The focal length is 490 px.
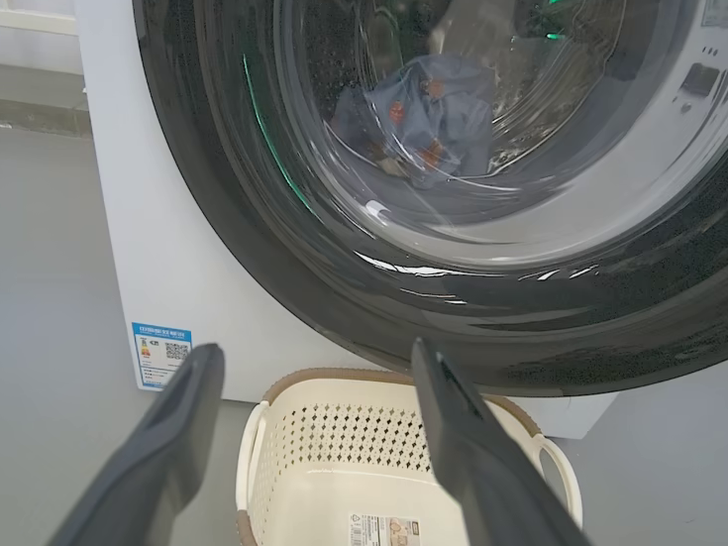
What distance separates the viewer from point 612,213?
1.475ft

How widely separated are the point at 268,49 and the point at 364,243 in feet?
0.548

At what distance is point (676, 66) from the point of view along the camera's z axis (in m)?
0.379

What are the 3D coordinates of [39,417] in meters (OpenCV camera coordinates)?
(-0.361, 0.162, 0.513)

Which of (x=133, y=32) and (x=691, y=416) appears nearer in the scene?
(x=133, y=32)

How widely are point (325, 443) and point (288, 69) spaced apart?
0.386m

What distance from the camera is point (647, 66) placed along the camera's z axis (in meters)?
0.379

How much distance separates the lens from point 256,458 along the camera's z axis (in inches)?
16.26

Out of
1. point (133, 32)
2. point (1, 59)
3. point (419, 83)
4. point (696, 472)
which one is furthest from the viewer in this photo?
point (1, 59)

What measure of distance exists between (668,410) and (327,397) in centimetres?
52.4

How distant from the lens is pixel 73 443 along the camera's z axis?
50.0cm

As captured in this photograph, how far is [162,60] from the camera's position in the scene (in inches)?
12.73

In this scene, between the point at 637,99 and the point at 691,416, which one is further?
the point at 691,416

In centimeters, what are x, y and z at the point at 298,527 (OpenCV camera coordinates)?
(-6.6, 25.7, 48.5)

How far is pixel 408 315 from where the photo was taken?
404 millimetres

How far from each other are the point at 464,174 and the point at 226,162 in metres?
0.233

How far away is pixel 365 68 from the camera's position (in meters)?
0.441

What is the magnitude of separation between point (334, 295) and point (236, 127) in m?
0.156

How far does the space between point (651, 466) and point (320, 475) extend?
42.3 cm

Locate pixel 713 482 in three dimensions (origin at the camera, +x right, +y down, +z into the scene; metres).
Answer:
(0.442, 0.265, 0.630)

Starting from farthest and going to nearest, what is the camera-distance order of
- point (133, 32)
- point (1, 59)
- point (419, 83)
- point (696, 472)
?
point (1, 59), point (696, 472), point (419, 83), point (133, 32)

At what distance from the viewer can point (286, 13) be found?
34.4cm

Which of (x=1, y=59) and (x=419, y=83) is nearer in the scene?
(x=419, y=83)
